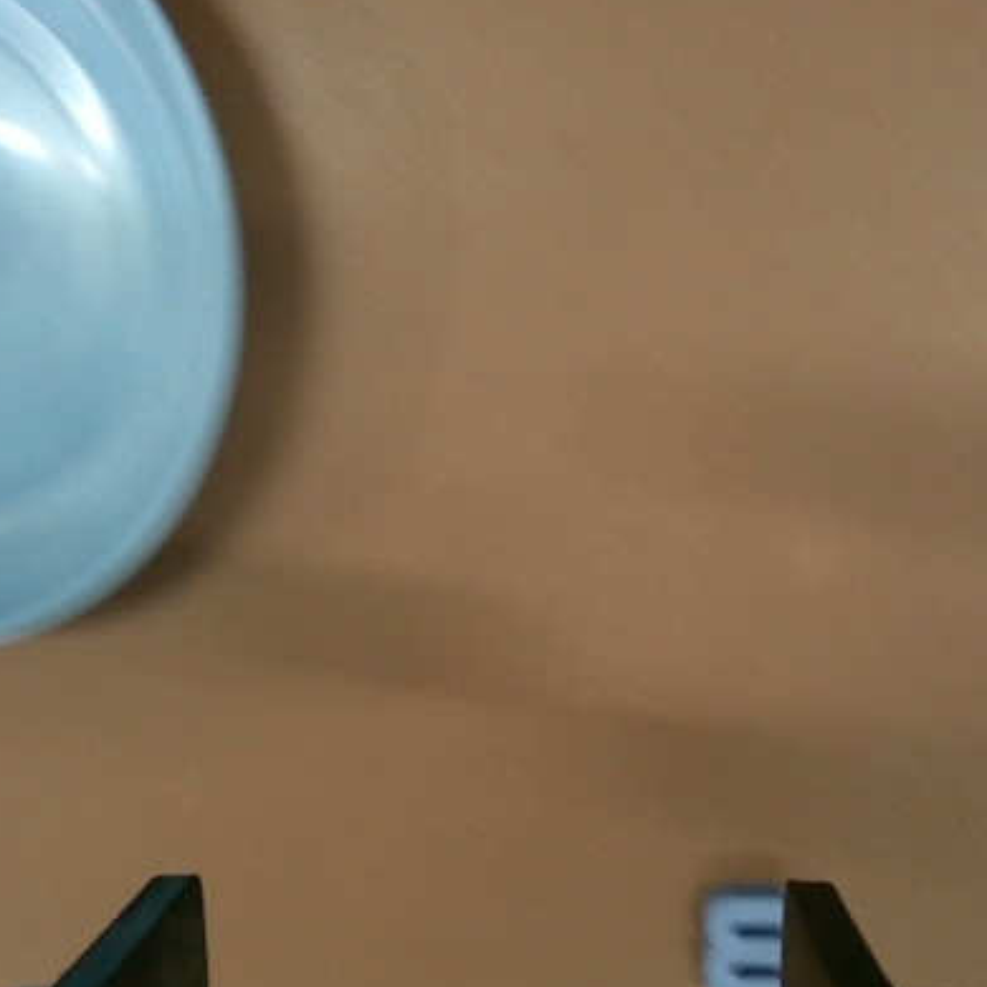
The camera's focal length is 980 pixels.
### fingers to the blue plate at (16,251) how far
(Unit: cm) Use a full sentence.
Distance from the claw tips to the blue plate at (16,251) is estimated at 20.1 cm.

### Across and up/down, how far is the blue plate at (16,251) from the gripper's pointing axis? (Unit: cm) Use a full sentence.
The sideways and vertical offset from the gripper's axis to the blue plate at (16,251) is 12.3 cm left and 13.3 cm up.

